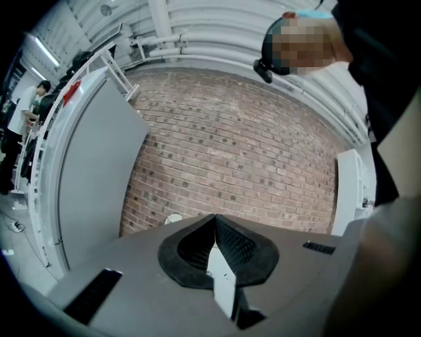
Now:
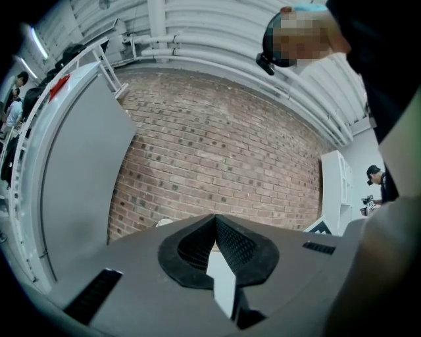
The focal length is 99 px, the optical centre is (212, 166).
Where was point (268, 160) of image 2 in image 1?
[280, 158]
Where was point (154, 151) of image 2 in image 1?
[166, 149]
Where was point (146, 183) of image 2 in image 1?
[158, 179]
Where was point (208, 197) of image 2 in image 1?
[217, 194]
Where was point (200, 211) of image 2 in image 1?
[209, 208]
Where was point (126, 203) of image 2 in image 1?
[139, 198]
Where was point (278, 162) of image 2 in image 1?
[292, 160]
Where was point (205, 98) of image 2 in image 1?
[215, 95]
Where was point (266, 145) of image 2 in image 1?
[279, 142]
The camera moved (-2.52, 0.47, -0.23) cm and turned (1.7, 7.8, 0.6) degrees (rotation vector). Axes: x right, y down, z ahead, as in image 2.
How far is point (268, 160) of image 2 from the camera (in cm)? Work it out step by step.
Same point in image 1: (280, 158)
Lens distortion: too large to triangulate
Estimated depth ≈ 83.3 cm
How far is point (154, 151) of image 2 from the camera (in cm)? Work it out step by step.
Same point in image 1: (166, 149)
Lens distortion: too large to triangulate
Estimated depth ≈ 68.3 cm
